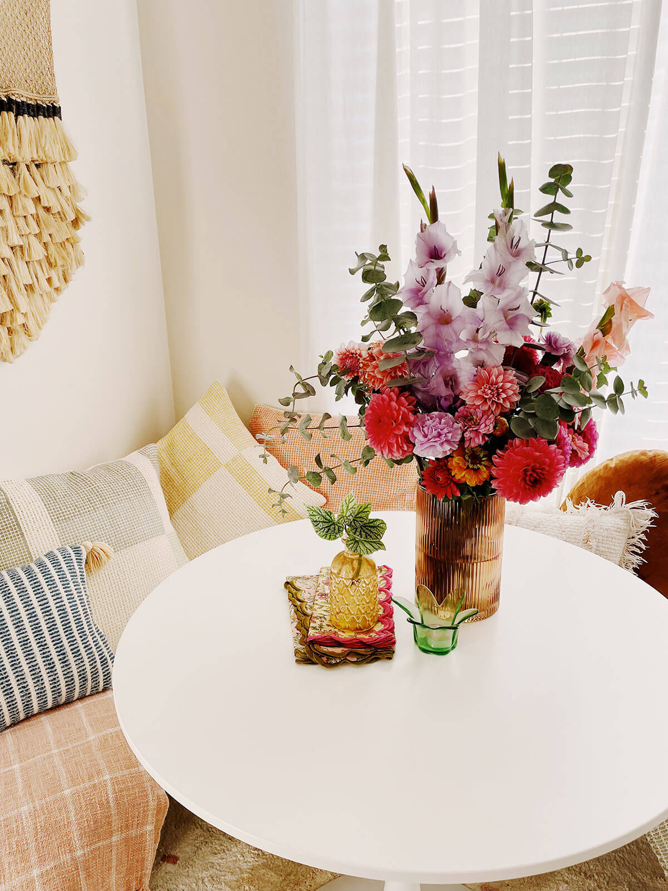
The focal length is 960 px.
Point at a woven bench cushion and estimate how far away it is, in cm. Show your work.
Location: (360, 482)
Opposite edges: (250, 418), (414, 500)
Size in the image = √((414 − 250)² + (500 − 418)²) = 183 px
Real size ≈ 47.4 cm
Depth = focal length × real size / size in the image = 960 × 47.4 / 183 = 248.7 cm
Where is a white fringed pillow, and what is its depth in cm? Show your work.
Location: (592, 525)
Opposite edges: (506, 513), (643, 534)
Size in the image = √((643 − 506)² + (534 − 513)²) = 139 px
Real size ≈ 31.6 cm
Depth = focal length × real size / size in the image = 960 × 31.6 / 139 = 218.2 cm
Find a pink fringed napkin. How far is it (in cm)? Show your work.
Location: (330, 636)
Opposite edges: (290, 610), (394, 640)
Size in the image = √((394 − 290)² + (640 − 610)²) = 108 px
Real size ≈ 18.3 cm
Depth = focal length × real size / size in the image = 960 × 18.3 / 108 = 162.7 cm
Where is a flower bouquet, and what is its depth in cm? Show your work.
Location: (474, 384)
Opposite edges: (431, 608), (552, 167)
Size in the image = √((552 − 431)² + (608 − 167)²) = 457 px
Real size ≈ 72.5 cm
Depth = focal length × real size / size in the image = 960 × 72.5 / 457 = 152.3 cm
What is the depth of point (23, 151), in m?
2.166
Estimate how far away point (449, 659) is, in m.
1.606
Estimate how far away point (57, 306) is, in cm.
238.5
